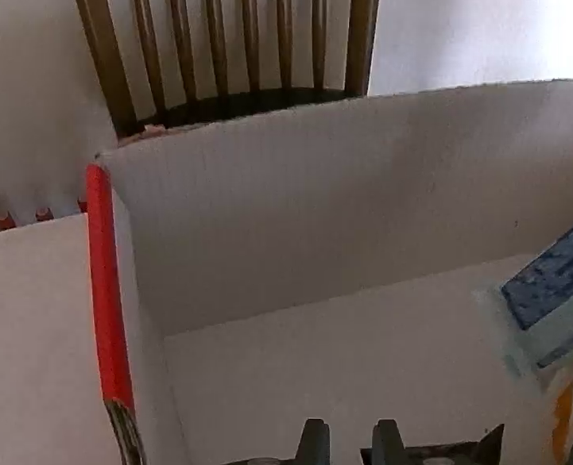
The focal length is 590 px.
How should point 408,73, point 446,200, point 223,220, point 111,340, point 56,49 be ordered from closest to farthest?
point 111,340
point 223,220
point 446,200
point 56,49
point 408,73

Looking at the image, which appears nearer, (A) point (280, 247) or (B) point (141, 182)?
(B) point (141, 182)

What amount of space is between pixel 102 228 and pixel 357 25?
2.621 ft

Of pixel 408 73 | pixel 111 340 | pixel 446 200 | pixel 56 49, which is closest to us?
pixel 111 340

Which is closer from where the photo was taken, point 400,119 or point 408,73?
point 400,119

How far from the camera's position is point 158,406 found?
0.191 meters

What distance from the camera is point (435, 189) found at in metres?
0.246

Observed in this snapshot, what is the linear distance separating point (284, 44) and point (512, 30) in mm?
457

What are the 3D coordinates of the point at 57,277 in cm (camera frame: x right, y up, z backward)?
(-12.4, -2.2, -30.4)

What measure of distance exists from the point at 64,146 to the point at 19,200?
0.158 m

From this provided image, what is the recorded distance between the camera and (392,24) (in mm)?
996

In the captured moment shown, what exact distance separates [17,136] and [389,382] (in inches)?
36.73

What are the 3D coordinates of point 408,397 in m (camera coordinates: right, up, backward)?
(0.053, -0.072, -0.248)

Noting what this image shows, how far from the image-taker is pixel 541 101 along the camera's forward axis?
22.4cm

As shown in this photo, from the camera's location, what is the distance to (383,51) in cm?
103.9

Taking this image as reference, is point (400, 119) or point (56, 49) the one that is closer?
point (400, 119)

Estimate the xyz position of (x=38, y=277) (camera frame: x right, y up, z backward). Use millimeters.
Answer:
(-135, -22, -305)

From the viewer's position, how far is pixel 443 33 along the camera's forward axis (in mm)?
1029

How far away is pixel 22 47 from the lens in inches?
34.24

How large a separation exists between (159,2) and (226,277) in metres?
0.728

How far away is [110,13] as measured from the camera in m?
0.826

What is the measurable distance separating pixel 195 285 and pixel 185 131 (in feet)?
0.254

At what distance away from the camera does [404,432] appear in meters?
0.237
